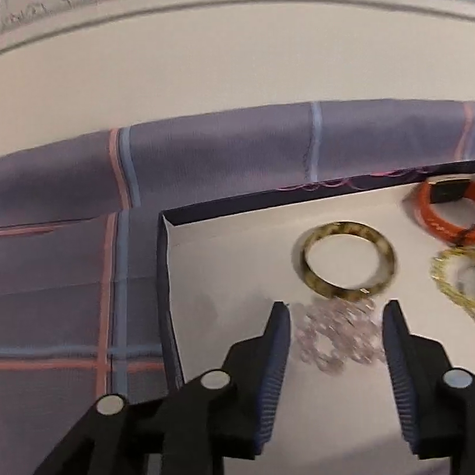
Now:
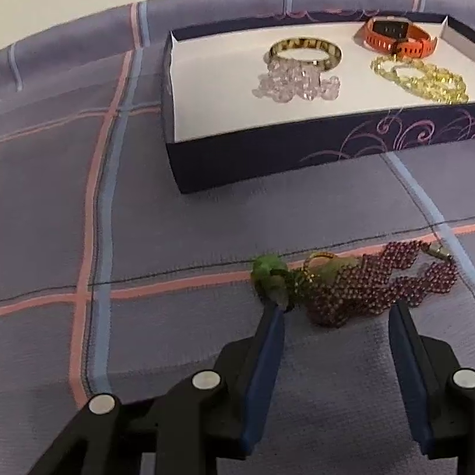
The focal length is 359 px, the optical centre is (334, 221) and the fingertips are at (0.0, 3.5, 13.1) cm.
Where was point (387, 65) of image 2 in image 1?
[451, 271]
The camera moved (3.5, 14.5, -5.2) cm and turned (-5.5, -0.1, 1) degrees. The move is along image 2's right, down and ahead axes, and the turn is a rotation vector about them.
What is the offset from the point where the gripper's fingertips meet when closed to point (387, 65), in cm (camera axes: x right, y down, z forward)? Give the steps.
Same point in image 1: (451, 271)
Lens distortion: too large to triangulate
Depth by eye ≈ 29.0 cm
Right of the camera ≈ 4.6 cm
Down from the camera ≈ -13.6 cm
Offset = (right, down, depth) − fingertips = (4.6, -13.6, 29.0) − (0.0, 3.5, 13.1) = (4.6, -17.1, 15.9) cm
Between the fingers? no
